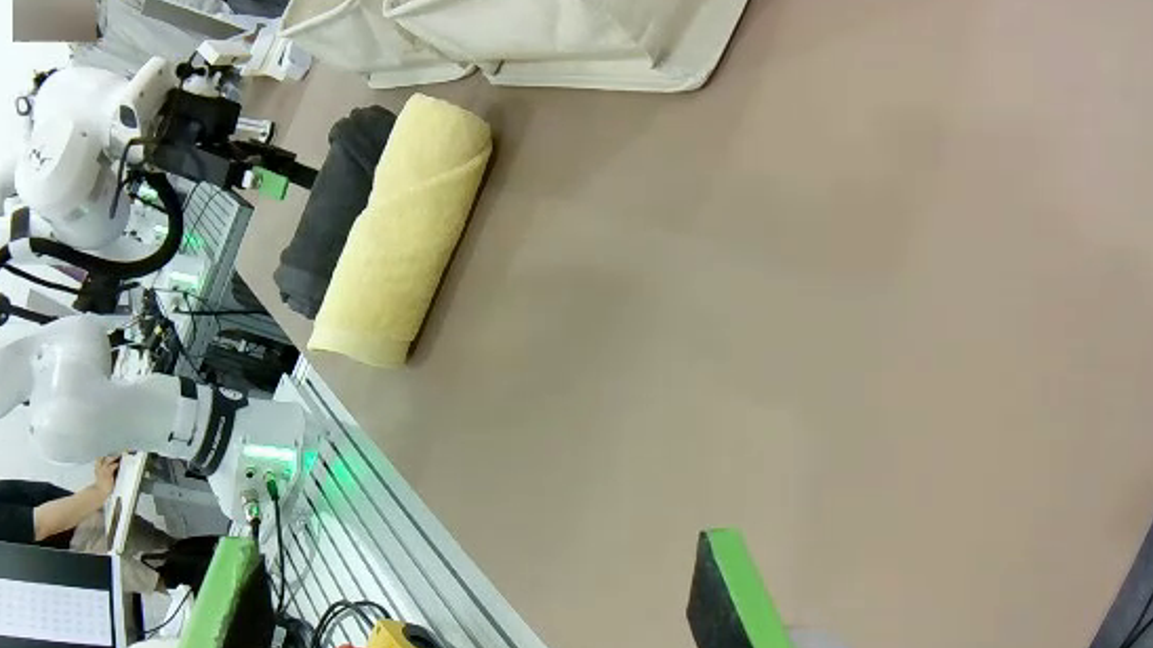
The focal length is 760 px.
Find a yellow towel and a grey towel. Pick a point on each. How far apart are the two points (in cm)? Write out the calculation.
Yellow towel: at (432, 169), depth ≈ 55.8 cm
Grey towel: at (337, 200), depth ≈ 68.9 cm
Offset in the image plane ≈ 10.0 cm
Depth offset = 68.9 - 55.8 = 13.1 cm
Distance = sqrt(offset in the image plane^2 + depth offset^2) = sqrt(10.0^2 + 13.1^2) = 16.5 cm
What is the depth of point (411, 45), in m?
0.646
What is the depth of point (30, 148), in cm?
65.3
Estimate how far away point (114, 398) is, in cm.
89.6
